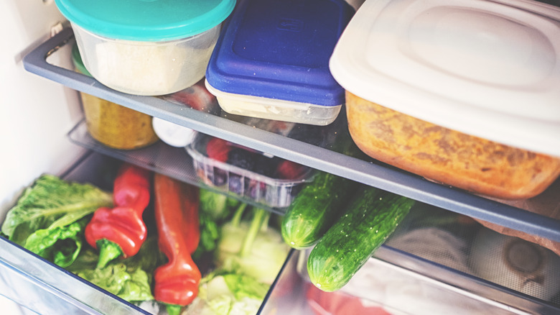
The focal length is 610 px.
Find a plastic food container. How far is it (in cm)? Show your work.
Position in the image: (248, 172)
Endpoints: (186, 149), (299, 189)
Apparent size = √((299 − 186)² + (189 − 149)²) = 120 px
True size ≈ 14.1 cm
Depth = focal length × true size / apparent size = 610 × 14.1 / 120 = 71.7 cm
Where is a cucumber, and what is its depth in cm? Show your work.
Position in the image: (355, 237)
Endpoints: (313, 283), (394, 194)
Apparent size = √((394 − 313)² + (283 − 194)²) = 120 px
True size ≈ 12.5 cm
Depth = focal length × true size / apparent size = 610 × 12.5 / 120 = 63.5 cm
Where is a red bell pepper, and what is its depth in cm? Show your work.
Position in the image: (122, 216)
Endpoints: (102, 267), (140, 168)
Apparent size = √((140 − 102)² + (267 − 168)²) = 106 px
True size ≈ 12.4 cm
Depth = focal length × true size / apparent size = 610 × 12.4 / 106 = 71.4 cm
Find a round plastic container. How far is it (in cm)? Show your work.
Position in the image: (113, 119)
Endpoints: (72, 60), (143, 147)
Apparent size = √((143 − 72)² + (147 − 60)²) = 112 px
True size ≈ 13.6 cm
Depth = focal length × true size / apparent size = 610 × 13.6 / 112 = 74.1 cm
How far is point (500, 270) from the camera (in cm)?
70.8
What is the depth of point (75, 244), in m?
0.723
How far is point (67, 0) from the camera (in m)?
0.574
